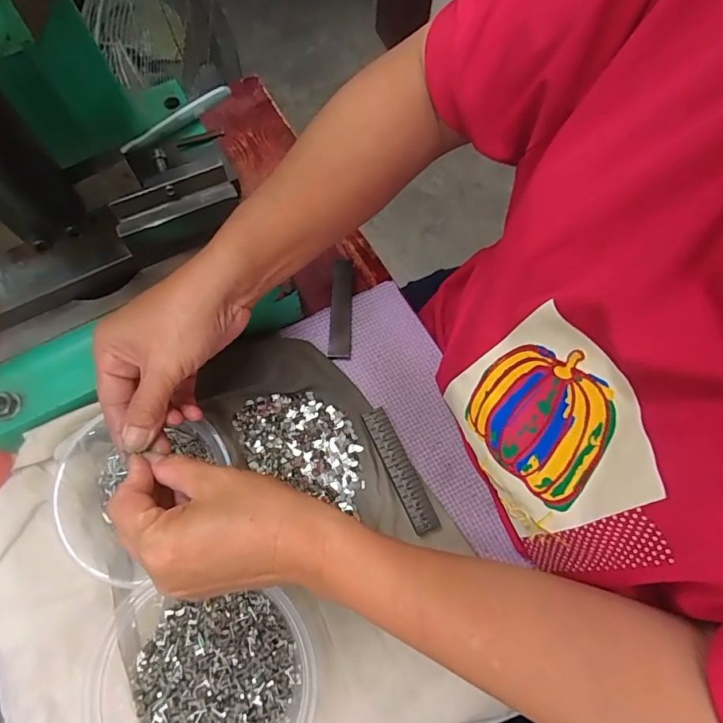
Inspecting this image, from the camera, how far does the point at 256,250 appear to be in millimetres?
272

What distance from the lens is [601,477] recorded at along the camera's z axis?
236 millimetres

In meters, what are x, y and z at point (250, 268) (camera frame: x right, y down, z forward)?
(-0.068, -0.056, 0.272)

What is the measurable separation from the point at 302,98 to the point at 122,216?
4.764ft

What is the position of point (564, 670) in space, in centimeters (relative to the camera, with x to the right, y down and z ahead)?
(8.6, 13.2, 19.7)

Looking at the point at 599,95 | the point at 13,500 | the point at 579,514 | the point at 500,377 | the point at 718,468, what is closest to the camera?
the point at 718,468

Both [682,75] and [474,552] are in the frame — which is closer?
[682,75]

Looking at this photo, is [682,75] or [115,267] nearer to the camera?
[682,75]

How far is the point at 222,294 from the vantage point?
0.857ft

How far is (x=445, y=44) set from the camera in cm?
28.1

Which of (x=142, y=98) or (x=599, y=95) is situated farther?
(x=142, y=98)

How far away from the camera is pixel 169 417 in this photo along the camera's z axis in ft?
0.895

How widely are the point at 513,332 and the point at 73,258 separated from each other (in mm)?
308

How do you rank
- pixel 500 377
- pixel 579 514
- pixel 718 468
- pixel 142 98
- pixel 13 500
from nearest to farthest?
pixel 718 468, pixel 579 514, pixel 500 377, pixel 13 500, pixel 142 98

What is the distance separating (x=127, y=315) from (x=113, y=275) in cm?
9.8

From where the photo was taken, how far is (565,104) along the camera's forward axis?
25.0 cm

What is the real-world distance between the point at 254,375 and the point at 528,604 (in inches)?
9.41

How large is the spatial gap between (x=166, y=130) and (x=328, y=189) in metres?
0.203

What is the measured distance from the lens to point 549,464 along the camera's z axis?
10.56 inches

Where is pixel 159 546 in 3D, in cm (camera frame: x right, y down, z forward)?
(-9.4, 8.5, 19.9)

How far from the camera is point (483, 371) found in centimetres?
30.3

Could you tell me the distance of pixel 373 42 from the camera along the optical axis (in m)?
1.726

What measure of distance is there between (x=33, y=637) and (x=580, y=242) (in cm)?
42.9
